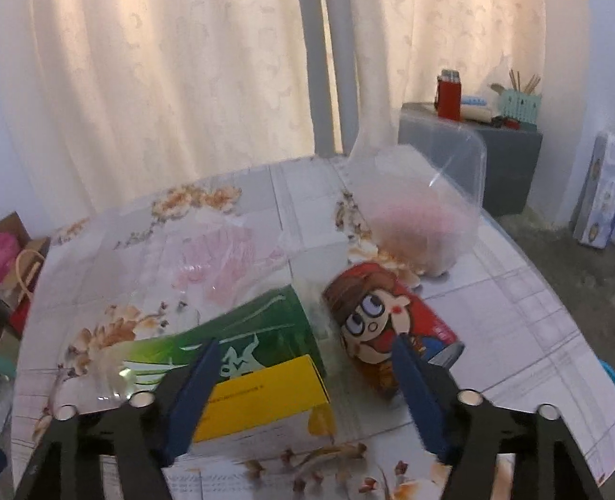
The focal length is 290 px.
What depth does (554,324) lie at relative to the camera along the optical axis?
18.8 centimetres

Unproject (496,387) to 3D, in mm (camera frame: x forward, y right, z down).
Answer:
(163, 139, 99)

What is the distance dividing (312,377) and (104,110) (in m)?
1.169

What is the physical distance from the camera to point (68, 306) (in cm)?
28.1

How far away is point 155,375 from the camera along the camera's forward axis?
140 mm

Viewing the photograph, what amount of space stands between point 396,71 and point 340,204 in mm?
821

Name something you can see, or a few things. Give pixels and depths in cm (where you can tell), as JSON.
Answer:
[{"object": "grey stand", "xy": [515, 169], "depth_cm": 86.8}, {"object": "clear plastic tub", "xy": [424, 202]}, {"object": "red flask", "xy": [449, 96], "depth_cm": 75.1}]

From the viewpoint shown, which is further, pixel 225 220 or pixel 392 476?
pixel 225 220

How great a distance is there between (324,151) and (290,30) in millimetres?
465

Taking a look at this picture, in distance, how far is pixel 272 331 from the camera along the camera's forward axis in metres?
0.154

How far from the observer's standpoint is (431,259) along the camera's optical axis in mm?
254

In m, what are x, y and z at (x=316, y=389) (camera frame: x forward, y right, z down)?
(0.124, 0.004, 0.064)

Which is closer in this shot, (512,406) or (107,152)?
(512,406)

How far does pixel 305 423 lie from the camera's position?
0.170 m

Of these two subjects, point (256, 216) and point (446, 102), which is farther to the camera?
point (446, 102)

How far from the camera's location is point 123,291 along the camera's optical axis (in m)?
0.291

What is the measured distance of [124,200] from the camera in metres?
1.043

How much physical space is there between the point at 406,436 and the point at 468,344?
0.090m
